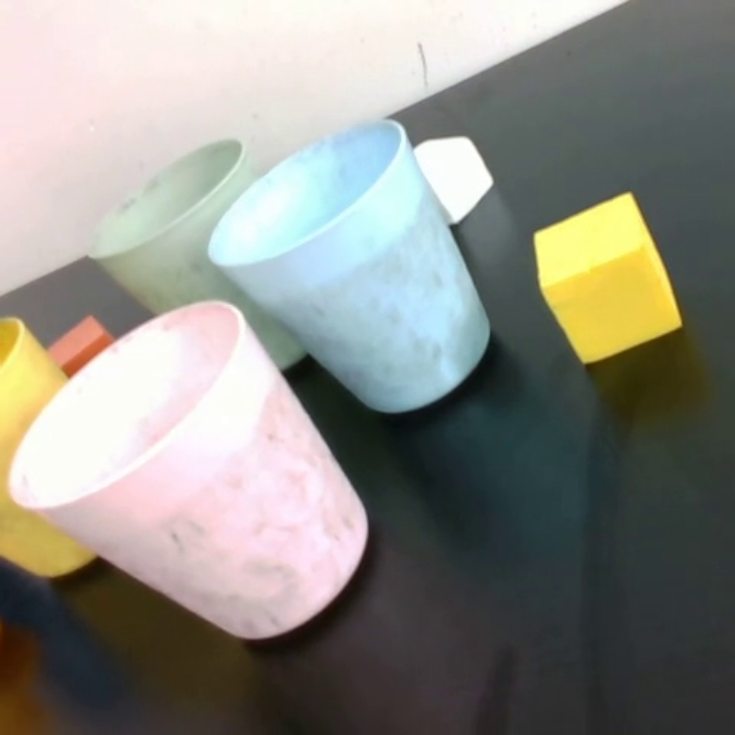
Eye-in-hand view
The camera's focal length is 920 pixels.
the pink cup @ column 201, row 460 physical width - 67 mm
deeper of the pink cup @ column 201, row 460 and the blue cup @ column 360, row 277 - the blue cup
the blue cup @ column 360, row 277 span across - 66 mm
